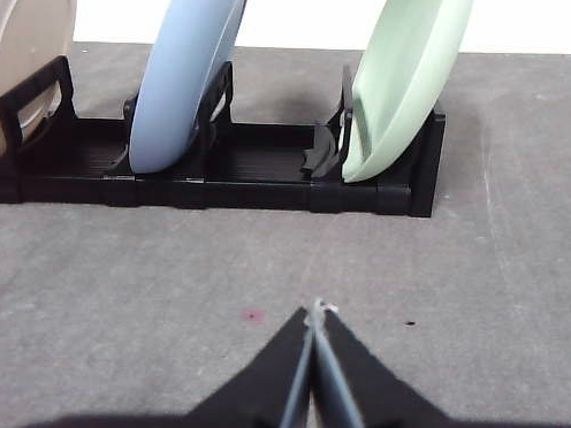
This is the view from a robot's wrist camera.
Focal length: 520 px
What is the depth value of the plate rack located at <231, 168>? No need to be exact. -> 44cm
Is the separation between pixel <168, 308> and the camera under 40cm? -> Yes
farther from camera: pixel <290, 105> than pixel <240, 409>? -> Yes
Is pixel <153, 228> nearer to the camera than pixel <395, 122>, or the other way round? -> Pixel <395, 122>
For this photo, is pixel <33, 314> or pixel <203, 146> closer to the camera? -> Pixel <33, 314>
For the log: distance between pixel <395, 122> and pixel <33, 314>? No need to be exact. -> 24cm
